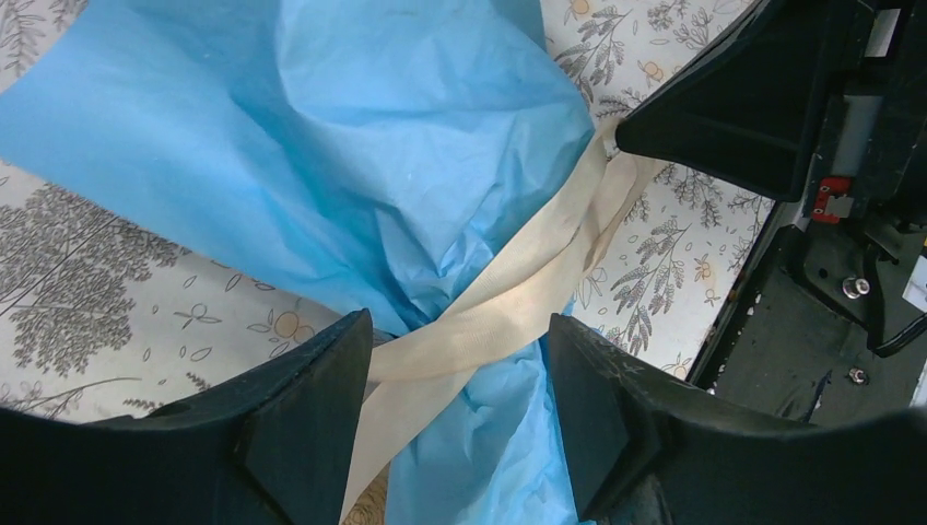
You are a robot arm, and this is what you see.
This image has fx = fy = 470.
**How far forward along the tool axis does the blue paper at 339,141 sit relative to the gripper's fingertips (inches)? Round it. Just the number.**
2

